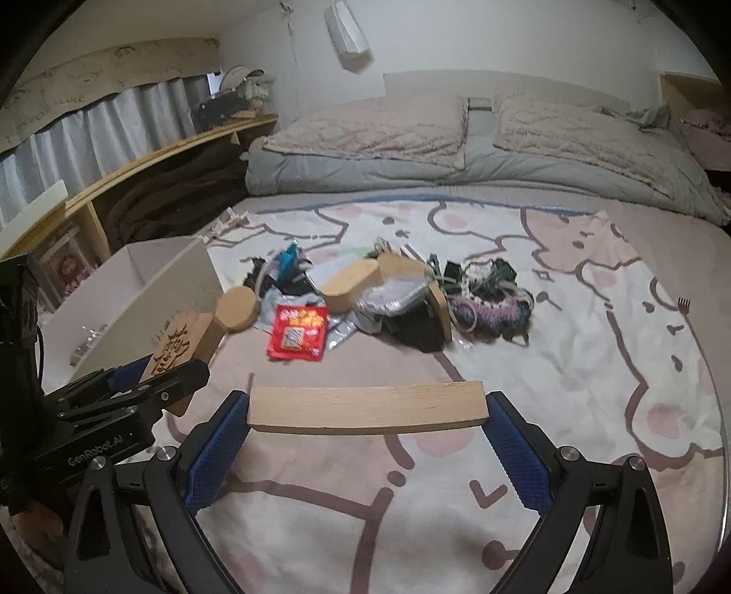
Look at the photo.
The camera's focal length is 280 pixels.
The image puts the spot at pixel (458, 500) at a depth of 15.9 cm.
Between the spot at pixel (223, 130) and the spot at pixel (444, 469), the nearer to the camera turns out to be the spot at pixel (444, 469).
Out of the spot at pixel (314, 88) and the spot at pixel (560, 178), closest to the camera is the spot at pixel (560, 178).
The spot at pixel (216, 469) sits 7.2 cm from the camera.
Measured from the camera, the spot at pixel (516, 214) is 46.9 cm away.
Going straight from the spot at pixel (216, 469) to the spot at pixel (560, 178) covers 94.2 cm.
